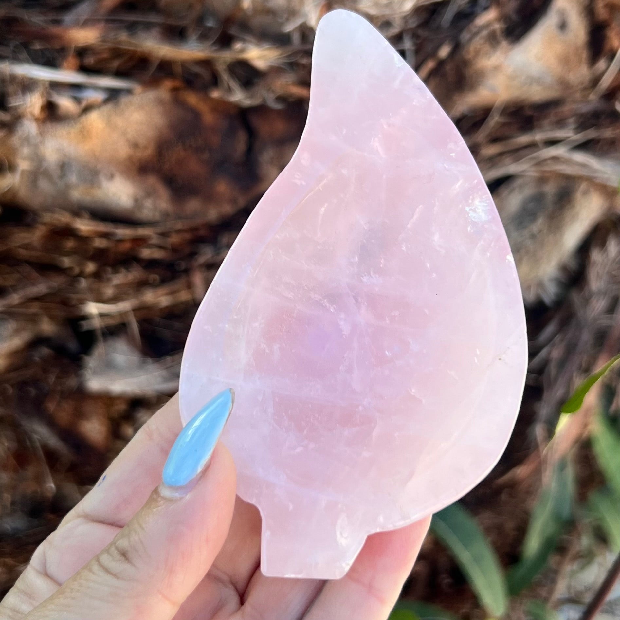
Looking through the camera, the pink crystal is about 8.4 in away.
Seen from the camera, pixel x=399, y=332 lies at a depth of 8.4 in.
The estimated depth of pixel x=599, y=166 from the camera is 10.7 in.
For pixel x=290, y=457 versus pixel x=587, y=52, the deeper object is pixel x=587, y=52.
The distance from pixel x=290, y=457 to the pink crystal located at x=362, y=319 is 1.7 in.
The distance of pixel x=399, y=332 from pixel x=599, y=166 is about 4.3 in.
